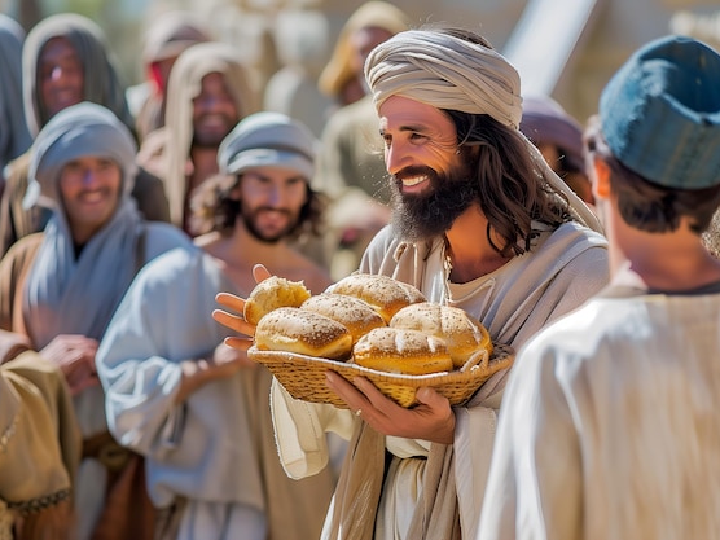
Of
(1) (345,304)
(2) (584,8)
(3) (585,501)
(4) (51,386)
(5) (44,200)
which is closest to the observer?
(3) (585,501)

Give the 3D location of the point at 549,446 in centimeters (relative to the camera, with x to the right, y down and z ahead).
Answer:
(31, 29, 277)

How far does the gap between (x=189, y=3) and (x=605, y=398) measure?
33.2 feet

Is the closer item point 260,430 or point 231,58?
point 260,430

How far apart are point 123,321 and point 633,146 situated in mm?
3807

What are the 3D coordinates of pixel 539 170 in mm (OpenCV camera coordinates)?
(441, -245, 4190)

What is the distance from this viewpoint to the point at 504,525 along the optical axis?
2.83 metres

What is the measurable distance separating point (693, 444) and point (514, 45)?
692 cm

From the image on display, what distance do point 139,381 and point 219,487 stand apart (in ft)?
1.58

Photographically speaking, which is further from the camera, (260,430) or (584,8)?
(584,8)

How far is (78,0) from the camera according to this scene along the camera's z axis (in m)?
19.9

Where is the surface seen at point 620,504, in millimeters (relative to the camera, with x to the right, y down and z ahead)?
(422, 379, 2758)

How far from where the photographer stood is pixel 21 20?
43.9 ft

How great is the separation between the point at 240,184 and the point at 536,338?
13.4 feet

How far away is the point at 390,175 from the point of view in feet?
13.6

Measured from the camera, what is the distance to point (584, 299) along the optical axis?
12.7ft

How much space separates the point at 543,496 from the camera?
2757mm

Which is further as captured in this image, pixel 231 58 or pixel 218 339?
pixel 231 58

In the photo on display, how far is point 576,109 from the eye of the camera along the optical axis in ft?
30.1

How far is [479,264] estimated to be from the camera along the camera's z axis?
411 cm

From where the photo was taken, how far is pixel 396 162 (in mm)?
4016

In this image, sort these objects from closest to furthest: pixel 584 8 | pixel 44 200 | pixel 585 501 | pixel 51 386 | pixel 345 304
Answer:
1. pixel 585 501
2. pixel 345 304
3. pixel 51 386
4. pixel 44 200
5. pixel 584 8

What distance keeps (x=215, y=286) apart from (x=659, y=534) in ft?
12.4
